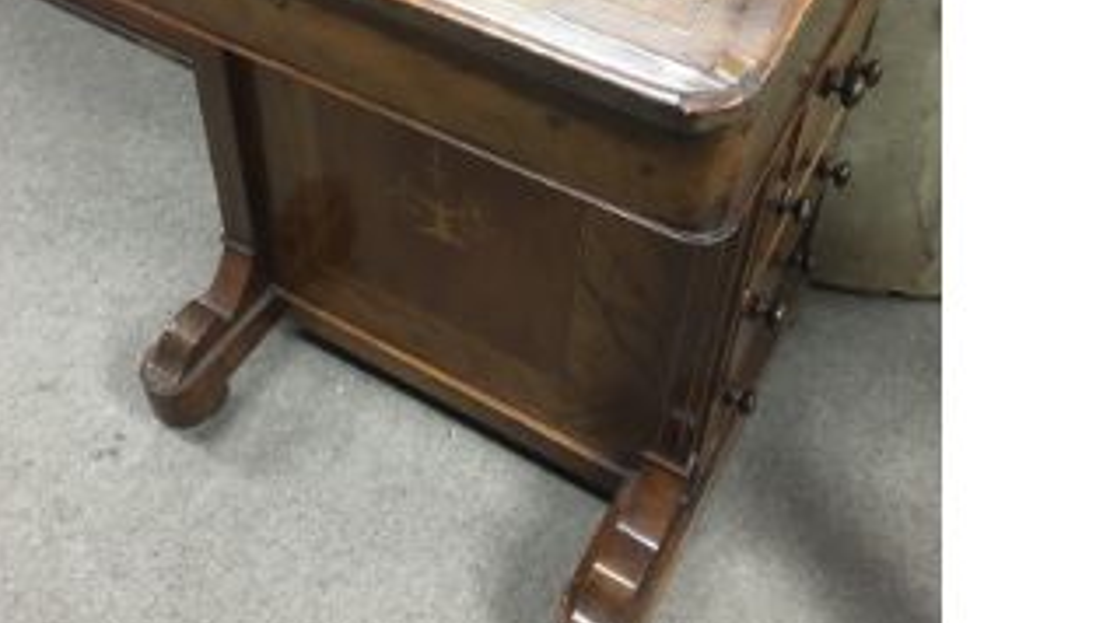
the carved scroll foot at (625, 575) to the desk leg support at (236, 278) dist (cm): 43
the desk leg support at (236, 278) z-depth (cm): 154
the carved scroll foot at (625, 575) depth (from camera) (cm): 135
